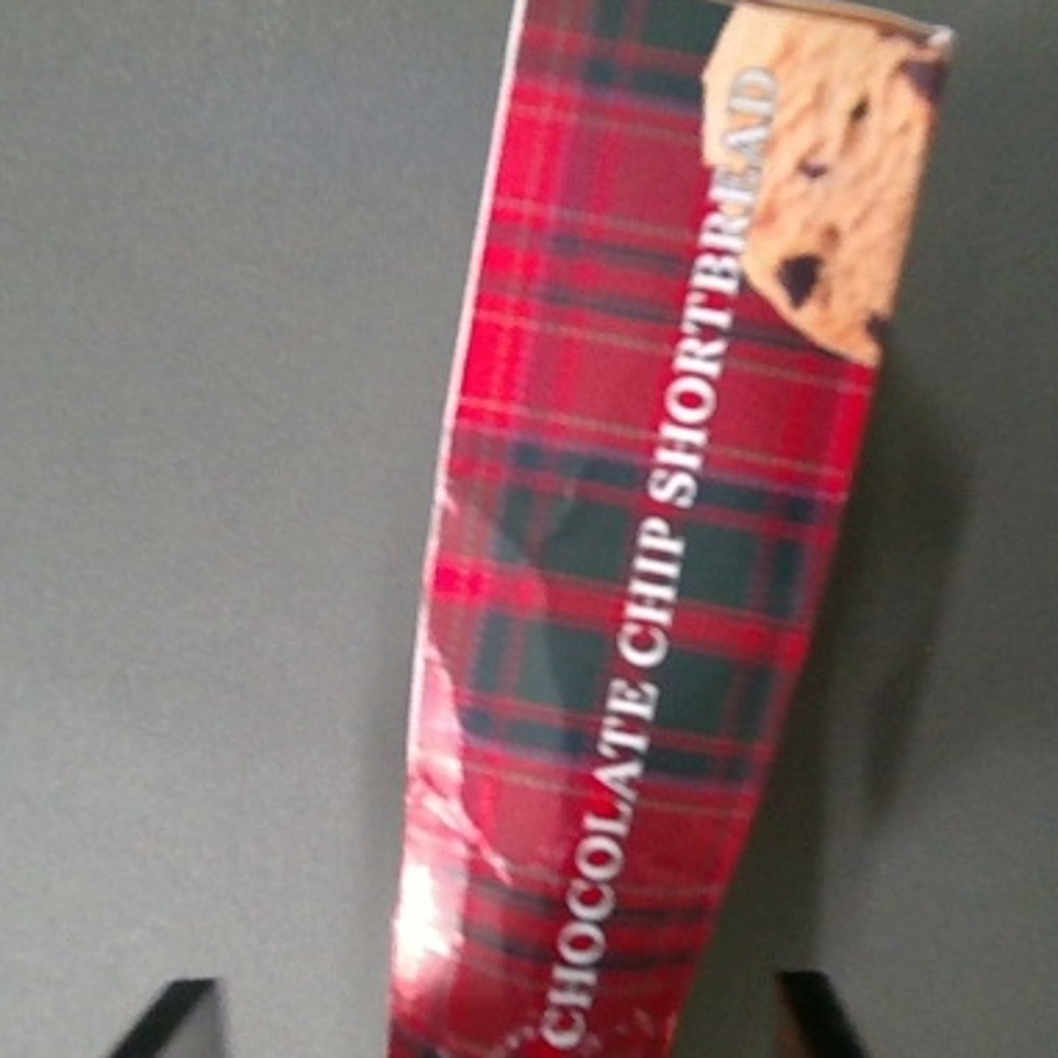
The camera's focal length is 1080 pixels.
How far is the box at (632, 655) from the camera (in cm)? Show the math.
Real size ≈ 3.8 cm
Edges: (418, 619), (795, 683)
Apparent size = √((795 - 418)² + (683 - 619)²) = 382 px
Depth = focal length × real size / apparent size = 1080 × 3.8 / 382 = 10.7 cm
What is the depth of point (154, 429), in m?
0.181
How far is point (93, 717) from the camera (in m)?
0.188
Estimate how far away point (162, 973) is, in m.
0.194
